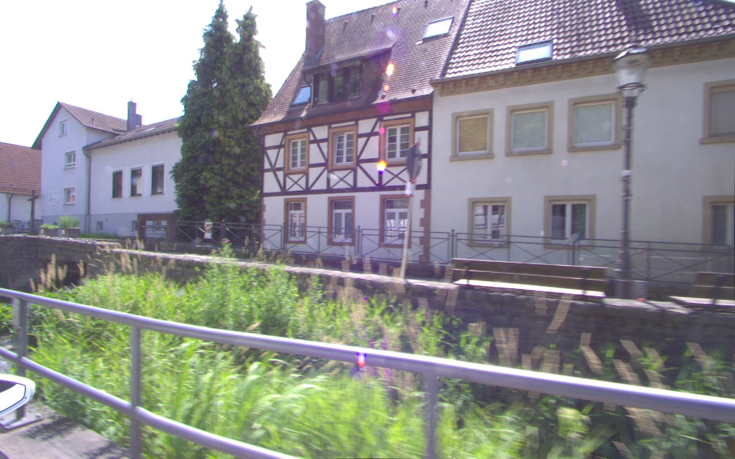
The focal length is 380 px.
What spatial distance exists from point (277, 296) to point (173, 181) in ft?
62.3

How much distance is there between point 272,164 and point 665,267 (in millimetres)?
14663

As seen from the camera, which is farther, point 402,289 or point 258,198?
point 258,198

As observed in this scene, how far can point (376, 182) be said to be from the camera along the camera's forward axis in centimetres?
1427

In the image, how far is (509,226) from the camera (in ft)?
39.8

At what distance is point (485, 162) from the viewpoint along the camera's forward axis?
41.0 ft

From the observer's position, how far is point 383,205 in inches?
558

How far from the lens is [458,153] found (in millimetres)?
13095

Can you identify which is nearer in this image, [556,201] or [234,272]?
[234,272]

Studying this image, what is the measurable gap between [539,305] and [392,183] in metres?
9.36

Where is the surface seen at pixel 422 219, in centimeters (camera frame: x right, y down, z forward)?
(196, -58, 1343)

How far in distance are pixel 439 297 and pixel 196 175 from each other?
1700 cm

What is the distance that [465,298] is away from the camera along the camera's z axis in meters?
5.72

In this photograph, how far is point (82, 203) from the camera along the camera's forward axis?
2828 cm

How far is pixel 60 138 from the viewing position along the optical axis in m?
30.7

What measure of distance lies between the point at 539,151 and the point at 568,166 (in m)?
0.96

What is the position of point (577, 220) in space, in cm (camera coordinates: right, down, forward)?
(651, -49, 1168)

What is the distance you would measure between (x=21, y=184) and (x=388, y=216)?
40.4 meters

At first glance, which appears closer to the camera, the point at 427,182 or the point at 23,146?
the point at 427,182

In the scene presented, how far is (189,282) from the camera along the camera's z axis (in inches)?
333

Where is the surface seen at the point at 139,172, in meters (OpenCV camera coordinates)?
(-16.83, -4.55, 27.64)

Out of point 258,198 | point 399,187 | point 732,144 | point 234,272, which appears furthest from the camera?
point 258,198

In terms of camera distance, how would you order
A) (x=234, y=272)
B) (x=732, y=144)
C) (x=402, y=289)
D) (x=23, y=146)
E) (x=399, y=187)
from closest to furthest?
1. (x=402, y=289)
2. (x=234, y=272)
3. (x=732, y=144)
4. (x=399, y=187)
5. (x=23, y=146)
